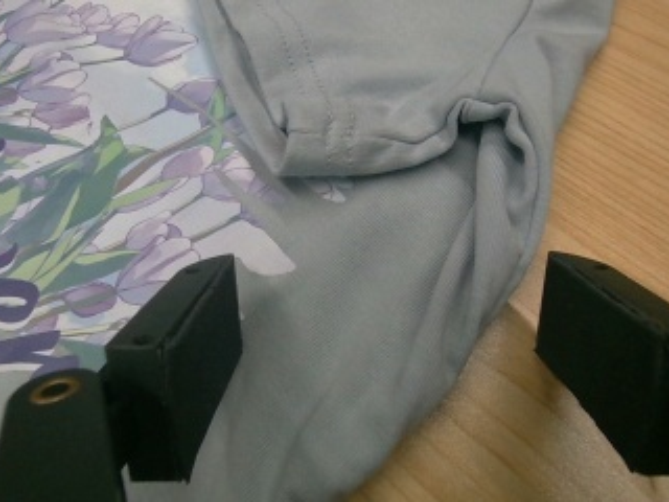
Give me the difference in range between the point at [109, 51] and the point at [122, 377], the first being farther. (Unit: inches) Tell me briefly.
Estimated 3.7 in.
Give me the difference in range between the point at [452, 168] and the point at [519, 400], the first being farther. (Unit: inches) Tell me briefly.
Estimated 0.9 in.
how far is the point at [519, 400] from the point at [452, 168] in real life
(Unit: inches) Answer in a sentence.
It's about 2.4 in.
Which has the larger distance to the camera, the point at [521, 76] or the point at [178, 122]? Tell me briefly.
Farther: the point at [178, 122]
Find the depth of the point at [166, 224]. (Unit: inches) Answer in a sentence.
It's 4.8 in away.
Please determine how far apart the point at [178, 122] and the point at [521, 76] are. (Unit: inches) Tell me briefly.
Close to 3.8 in.
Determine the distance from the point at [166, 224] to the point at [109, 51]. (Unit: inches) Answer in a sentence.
That's roughly 3.1 in.
